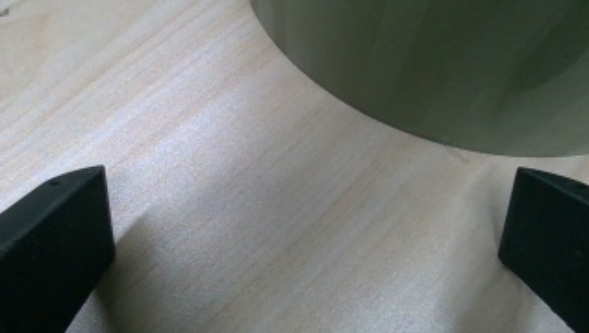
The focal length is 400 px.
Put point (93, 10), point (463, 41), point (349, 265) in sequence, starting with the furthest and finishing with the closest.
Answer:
point (93, 10), point (349, 265), point (463, 41)

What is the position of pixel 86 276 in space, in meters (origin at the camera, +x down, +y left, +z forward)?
(0.020, 0.039, 0.073)

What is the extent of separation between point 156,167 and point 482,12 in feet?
0.27

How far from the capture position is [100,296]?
9.1 cm

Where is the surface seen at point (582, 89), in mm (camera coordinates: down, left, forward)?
(-15, -55, 79)

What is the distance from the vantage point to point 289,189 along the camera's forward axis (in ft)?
0.34

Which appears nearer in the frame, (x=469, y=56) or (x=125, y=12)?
(x=469, y=56)

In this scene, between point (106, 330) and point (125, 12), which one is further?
point (125, 12)

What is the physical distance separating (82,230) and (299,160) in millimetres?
55

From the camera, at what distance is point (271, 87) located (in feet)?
0.38

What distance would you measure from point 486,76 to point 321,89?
0.154ft

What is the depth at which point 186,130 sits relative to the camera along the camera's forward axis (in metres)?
0.11

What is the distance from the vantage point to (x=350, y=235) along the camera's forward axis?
0.327 feet

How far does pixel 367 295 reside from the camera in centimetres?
9.4

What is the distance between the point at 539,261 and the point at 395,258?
0.097 ft

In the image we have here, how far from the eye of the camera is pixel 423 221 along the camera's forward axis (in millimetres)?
102

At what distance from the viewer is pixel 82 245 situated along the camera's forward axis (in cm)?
7.1

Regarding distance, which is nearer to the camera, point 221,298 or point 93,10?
point 221,298

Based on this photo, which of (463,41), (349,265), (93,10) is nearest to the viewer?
(463,41)

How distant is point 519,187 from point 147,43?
108 mm

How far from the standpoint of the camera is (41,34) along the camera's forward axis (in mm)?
121

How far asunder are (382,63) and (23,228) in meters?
0.08

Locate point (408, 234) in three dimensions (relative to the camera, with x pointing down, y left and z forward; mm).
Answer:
(17, -28, 101)
